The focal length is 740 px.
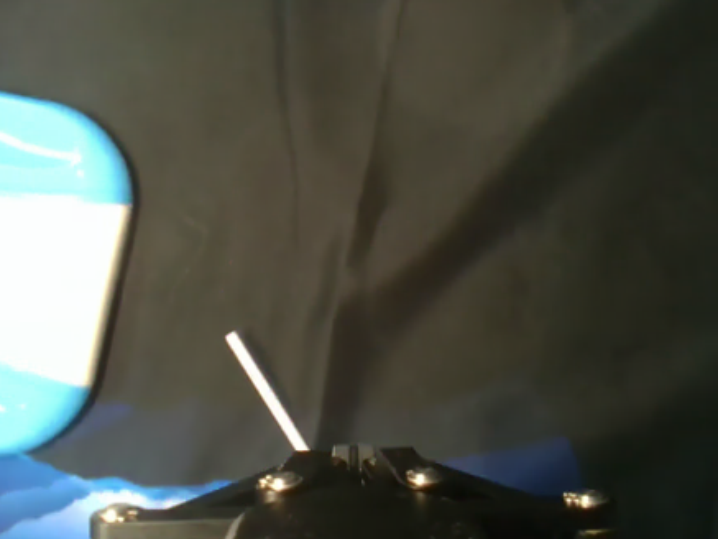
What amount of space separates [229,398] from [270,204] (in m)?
0.10

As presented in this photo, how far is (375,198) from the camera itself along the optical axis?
371mm

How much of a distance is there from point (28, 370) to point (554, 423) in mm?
254

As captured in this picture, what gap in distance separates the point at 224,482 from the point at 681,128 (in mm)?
288

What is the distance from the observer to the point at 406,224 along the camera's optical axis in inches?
14.63

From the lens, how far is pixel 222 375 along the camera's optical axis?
0.37m

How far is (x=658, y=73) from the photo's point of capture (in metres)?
0.37

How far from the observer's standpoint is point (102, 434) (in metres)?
0.37

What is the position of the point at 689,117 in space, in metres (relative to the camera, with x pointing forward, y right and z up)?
(0.373, 0.167, 0.077)

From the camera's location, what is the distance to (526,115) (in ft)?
1.22

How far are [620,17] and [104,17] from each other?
26.0cm

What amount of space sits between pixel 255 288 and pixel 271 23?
0.13 metres

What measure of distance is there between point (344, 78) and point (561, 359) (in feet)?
0.58

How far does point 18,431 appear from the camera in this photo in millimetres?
354

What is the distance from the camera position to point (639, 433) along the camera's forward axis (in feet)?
1.22

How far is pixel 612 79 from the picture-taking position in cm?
37.3

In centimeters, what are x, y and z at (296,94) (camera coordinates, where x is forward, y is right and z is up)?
(37.2, -3.1, 8.8)

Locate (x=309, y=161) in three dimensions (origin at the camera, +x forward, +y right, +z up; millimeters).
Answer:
(371, -25, 54)
